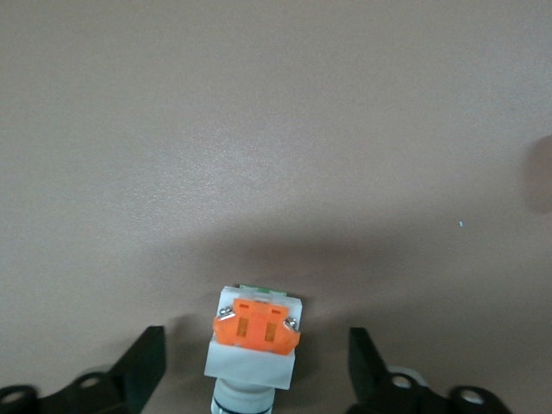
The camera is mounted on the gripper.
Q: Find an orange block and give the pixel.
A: (254, 342)
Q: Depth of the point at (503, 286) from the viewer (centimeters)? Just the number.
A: 16.9
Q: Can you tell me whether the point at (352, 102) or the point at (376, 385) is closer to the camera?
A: point at (376, 385)
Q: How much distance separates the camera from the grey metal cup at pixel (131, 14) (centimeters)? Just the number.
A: can't see any grey metal cup
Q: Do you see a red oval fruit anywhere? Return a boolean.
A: false
